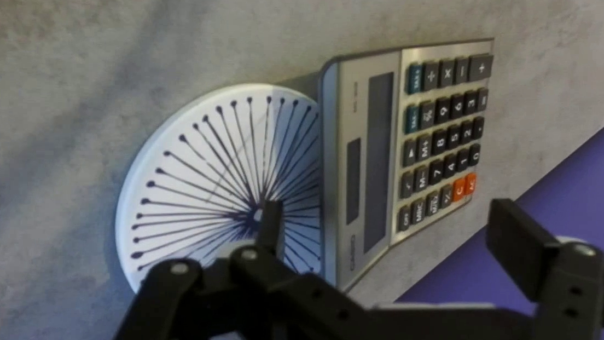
The white disc seen at (192, 185) sits 142 millimeters from the camera.
Relative to the camera, the surface at (118, 283) sits at a depth of 144 millimeters.
The surface at (40, 174) lies at roughly 120 millimeters from the camera.
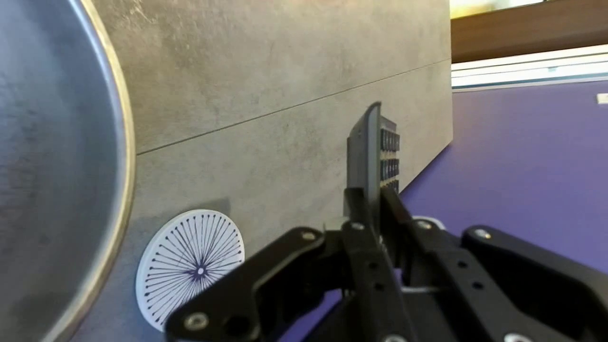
The purple wall seen at (522, 166) sits 789 millimeters from the camera.
Relative to the camera, the surface at (9, 244) sits at a depth of 153 millimeters.
The surface at (462, 142) lies at roughly 953 millimeters from the camera.
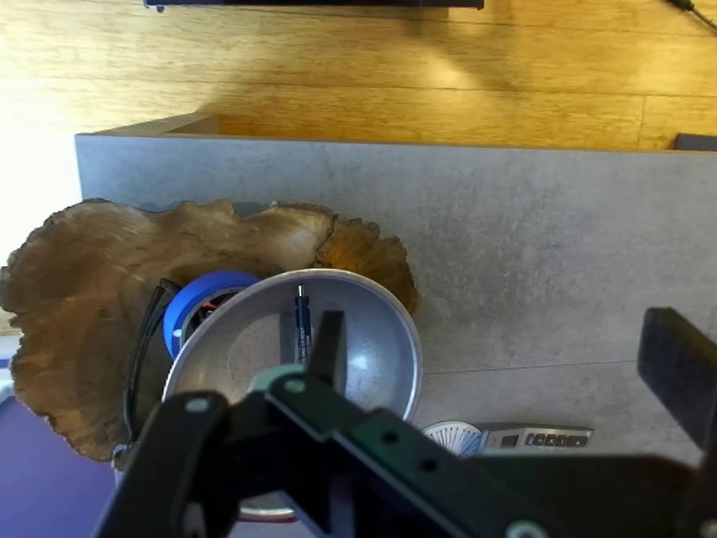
The dark pen seen at (303, 321) sits 439 millimeters from the camera.
Relative to the camera, the surface at (350, 202) sits at a depth of 477 millimeters.
The surface at (227, 143) lies at roughly 447 millimeters from the camera.
